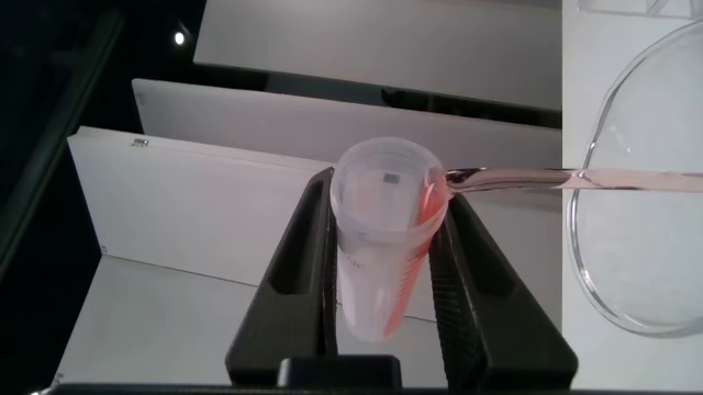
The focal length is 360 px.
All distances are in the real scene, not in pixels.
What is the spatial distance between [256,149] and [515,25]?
1.135 meters

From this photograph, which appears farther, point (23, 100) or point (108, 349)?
point (23, 100)

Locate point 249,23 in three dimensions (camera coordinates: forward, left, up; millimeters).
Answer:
(1505, 406, 738)

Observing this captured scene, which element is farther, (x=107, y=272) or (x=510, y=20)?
(x=510, y=20)

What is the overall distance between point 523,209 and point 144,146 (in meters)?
0.975

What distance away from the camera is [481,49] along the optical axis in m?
1.412

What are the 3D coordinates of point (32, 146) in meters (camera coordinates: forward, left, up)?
(1.793, 1.595, 0.255)

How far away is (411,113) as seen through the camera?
1.029 metres

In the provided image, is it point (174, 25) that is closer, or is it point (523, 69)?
point (523, 69)

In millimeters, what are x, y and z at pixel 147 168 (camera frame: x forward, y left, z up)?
(977, 546, 78)

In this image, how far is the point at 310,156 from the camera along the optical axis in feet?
3.678

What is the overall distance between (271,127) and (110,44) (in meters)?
1.226

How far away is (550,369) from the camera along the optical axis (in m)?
0.063

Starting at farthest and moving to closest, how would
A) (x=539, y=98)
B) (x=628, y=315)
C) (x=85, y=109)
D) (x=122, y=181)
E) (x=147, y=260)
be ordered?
(x=85, y=109) → (x=539, y=98) → (x=147, y=260) → (x=122, y=181) → (x=628, y=315)

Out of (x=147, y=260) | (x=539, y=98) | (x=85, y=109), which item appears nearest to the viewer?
(x=147, y=260)

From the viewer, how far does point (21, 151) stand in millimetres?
1766

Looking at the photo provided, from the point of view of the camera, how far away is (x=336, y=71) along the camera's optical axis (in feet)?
4.763

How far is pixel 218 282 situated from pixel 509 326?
114.8cm

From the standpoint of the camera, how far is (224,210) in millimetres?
987

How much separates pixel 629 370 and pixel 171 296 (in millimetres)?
1162

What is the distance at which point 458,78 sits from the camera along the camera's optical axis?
1.410m

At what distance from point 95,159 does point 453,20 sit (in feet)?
4.501

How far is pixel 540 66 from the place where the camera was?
1384 millimetres
